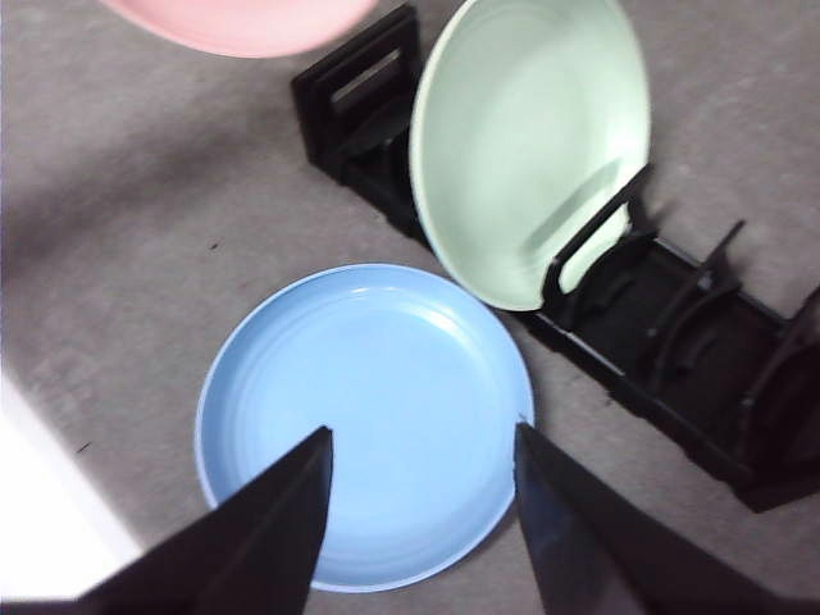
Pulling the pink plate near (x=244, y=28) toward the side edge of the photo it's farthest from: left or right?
Right.

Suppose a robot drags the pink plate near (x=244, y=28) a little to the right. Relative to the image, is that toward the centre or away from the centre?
Toward the centre.

